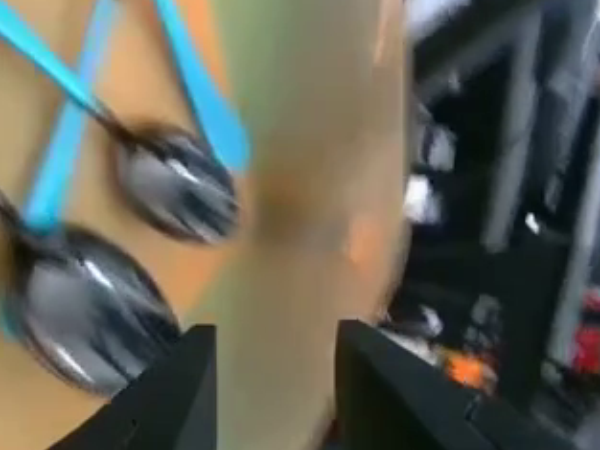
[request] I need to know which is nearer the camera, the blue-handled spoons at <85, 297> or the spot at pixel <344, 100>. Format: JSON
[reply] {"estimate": "blue-handled spoons at <85, 297>"}
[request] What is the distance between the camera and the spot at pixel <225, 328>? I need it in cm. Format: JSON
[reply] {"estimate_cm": 24.1}
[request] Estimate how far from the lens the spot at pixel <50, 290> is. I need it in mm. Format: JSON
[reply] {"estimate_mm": 152}
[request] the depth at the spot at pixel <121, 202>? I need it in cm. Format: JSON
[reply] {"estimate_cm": 19.6}
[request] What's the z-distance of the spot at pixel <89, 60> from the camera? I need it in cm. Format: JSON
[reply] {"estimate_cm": 17.1}
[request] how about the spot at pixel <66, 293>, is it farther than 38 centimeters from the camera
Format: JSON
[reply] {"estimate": false}
